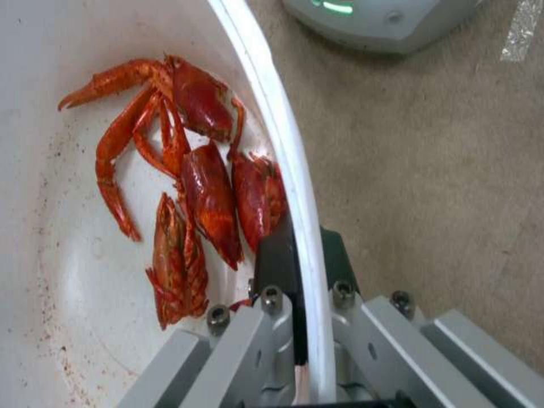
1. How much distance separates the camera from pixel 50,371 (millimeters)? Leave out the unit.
197
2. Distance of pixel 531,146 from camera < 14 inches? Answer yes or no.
no
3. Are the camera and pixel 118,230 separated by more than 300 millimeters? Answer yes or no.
no
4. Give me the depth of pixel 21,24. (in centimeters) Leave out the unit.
16.3
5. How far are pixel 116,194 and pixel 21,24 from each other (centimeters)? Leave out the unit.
9.1
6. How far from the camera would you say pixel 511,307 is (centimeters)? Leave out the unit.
60.4
